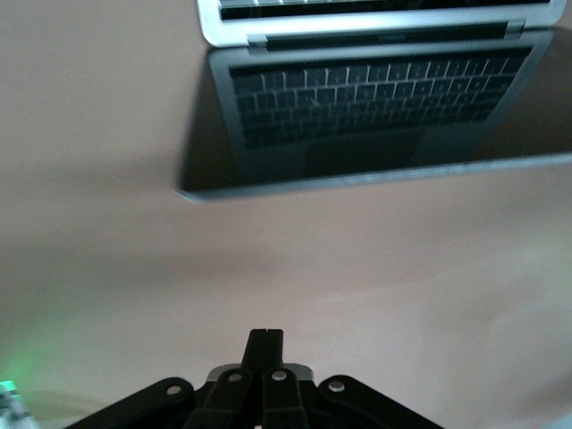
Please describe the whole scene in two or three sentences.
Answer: An open silver laptop lies at the top of a plain, pale surface, with its dark screen reflecting its own keyboard. The black gripper of the robot or hand-held device extends into view at the bottom edge. A small object with a green glow is partly visible in the lower left corner.
Of the spot at pixel (292, 51) and the laptop at (357, 116), which sits deeper in the scene? Tell me briefly.
Answer: I think the spot at pixel (292, 51).
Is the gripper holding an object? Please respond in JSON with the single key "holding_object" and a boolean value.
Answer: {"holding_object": false}
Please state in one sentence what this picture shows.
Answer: The picture shows a black gripper facing an open silver laptop on a plain, light-coloured surface.
Depth to the spot at pixel (191, 303), please. Tell me briefly.
Answer: The camera is 15.1 in from the spot at pixel (191, 303).
How much further from the camera does the spot at pixel (159, 261) appear to be than the spot at pixel (138, 72)? Tell me briefly.
Answer: 3.0 in, approximately.
